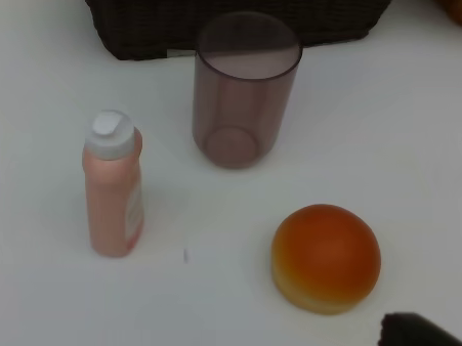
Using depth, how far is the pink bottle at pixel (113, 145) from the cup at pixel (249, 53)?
5.2 inches

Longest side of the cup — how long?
4.4 inches

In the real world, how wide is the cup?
2.4 inches

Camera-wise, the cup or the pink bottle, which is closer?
The pink bottle

